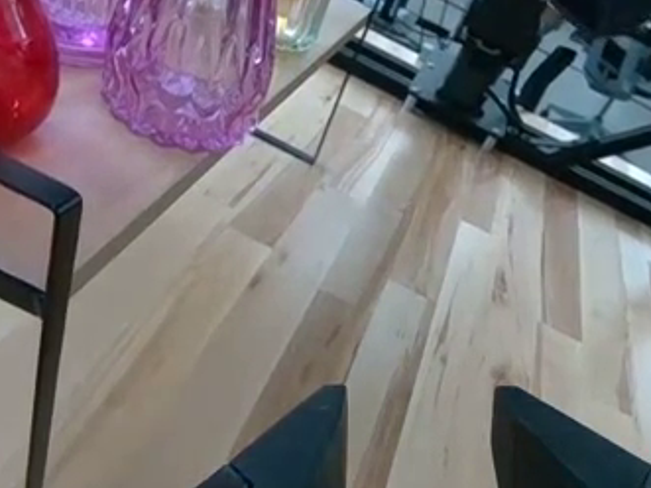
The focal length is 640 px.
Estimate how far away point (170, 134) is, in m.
0.27
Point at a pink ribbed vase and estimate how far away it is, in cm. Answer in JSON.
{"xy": [189, 65], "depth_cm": 26.4}
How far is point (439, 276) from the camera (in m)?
0.54
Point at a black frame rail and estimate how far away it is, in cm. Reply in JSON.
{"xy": [40, 300], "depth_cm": 19.0}
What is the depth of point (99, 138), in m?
0.25
